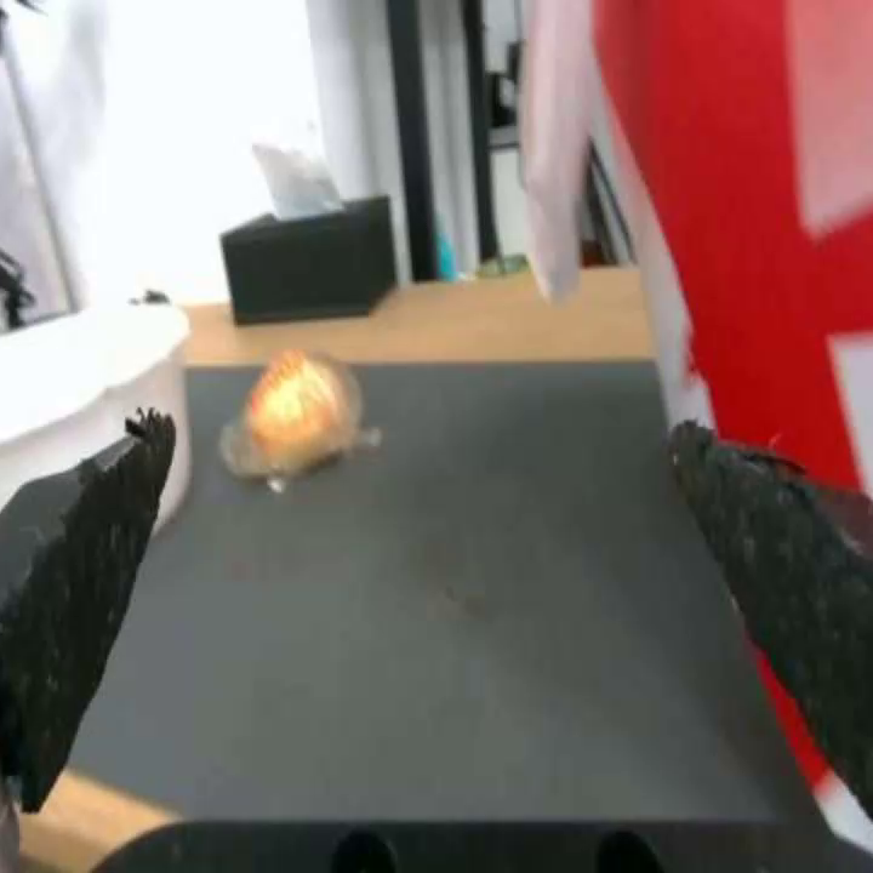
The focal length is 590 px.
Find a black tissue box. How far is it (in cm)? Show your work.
Position in the image: (321, 264)
Endpoints: (228, 277), (393, 252)
Span in pixels = sqrt((393 - 228)^2 + (277 - 252)^2) = 167 px
Actual span ≈ 22.1 cm
Distance = focal length * actual span / span in pixels = 590 * 22.1 / 167 = 78.1 cm
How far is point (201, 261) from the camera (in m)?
0.938
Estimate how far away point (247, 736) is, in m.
0.267
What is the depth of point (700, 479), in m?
0.111
